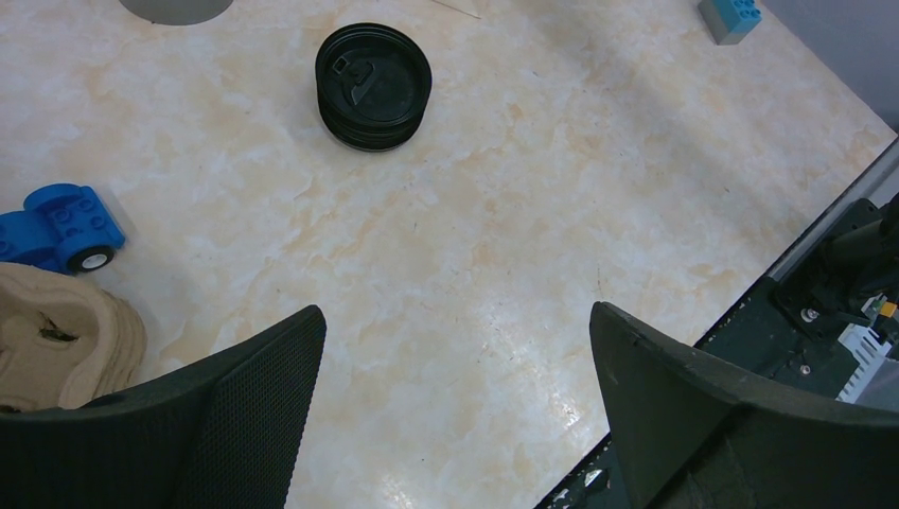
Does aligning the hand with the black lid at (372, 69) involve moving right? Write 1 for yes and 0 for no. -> 0
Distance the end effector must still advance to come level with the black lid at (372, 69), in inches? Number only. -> 11
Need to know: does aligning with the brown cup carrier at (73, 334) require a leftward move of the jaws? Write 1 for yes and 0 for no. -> 1
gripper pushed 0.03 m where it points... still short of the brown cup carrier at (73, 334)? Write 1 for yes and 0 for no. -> 1
